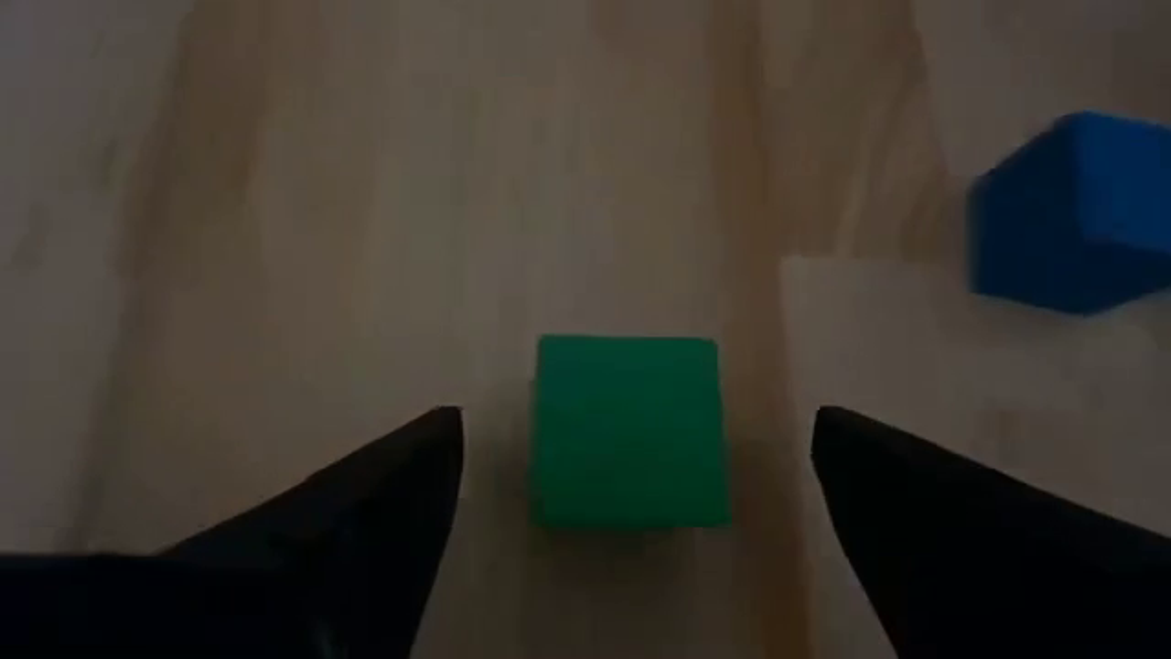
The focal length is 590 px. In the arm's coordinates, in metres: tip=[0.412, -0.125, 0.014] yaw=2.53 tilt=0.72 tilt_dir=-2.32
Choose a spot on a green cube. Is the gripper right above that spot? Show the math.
Green cube: at (630, 436)
Where the gripper would land: (644, 438)
Error right in the image ≈ -0.005 m
Error up in the image ≈ -0.003 m
Image right, in the arm's axes = (cos(yaw), sin(yaw)) = (cos(2.53), sin(2.53)) = (-0.819, 0.574)
Image up, in the arm's axes = (-sin(yaw), cos(yaw)) = (-0.574, -0.819)
Move = error right × image right + error up × image up = -0.005 × (-0.819, 0.574) + (-0.003) × (-0.574, -0.819) = (0.006, 0.000) m
New position = tip + move = (0.412, -0.125) + (0.006, 0.000) = (0.418, -0.125) m
Distance to move = √(0.006² + 0.000²) = 0.006 m
Lined up (within 0.02 m)? 0.006 < 0.02, so yes
